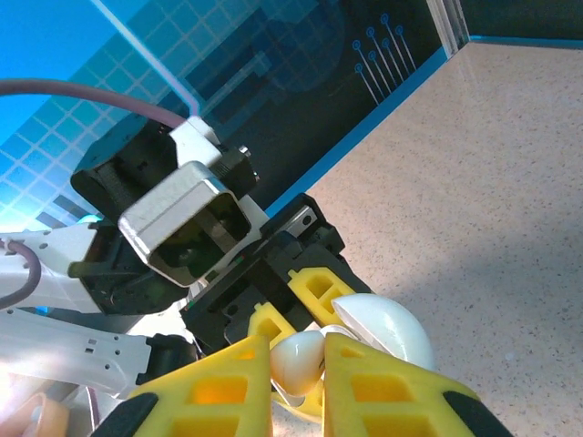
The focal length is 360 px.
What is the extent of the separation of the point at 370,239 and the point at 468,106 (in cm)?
28.9

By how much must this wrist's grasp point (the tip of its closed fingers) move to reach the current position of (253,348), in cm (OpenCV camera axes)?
(-1.0, -0.6, -1.1)

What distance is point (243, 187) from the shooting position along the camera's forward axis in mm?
162

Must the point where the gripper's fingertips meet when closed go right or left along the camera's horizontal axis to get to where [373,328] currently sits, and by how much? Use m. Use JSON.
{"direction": "right", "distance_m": 0.027}

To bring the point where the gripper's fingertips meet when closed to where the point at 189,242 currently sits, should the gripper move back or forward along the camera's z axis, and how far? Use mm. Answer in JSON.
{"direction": "forward", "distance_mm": 48}

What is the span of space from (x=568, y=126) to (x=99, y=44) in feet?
2.222

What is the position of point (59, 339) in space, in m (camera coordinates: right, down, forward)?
(-0.251, 0.126, 0.380)

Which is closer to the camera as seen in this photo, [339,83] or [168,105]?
[168,105]

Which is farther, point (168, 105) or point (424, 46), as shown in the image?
point (424, 46)

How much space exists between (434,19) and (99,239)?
76.3cm

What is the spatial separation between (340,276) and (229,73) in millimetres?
560

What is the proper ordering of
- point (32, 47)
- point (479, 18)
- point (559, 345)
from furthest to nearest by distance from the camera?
point (479, 18), point (32, 47), point (559, 345)

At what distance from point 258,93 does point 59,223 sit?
16.85 inches

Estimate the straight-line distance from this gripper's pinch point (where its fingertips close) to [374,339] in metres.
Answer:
0.041

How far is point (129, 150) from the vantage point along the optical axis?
200mm

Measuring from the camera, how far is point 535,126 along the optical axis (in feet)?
1.629

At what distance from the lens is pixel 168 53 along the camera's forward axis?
22.71 inches

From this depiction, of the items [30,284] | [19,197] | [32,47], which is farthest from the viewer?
[19,197]

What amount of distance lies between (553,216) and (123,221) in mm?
456

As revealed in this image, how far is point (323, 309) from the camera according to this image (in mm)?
160

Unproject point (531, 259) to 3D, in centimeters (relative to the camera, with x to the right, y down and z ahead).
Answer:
(26.6, 4.2, 39.3)

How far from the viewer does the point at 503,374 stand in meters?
0.345

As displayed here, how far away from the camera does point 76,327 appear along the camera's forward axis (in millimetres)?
400

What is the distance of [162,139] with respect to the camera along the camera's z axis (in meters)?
0.212

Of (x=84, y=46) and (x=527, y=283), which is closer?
(x=527, y=283)

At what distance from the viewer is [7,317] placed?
0.355 meters

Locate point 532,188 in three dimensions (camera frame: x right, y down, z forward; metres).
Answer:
(0.300, -0.043, 0.443)
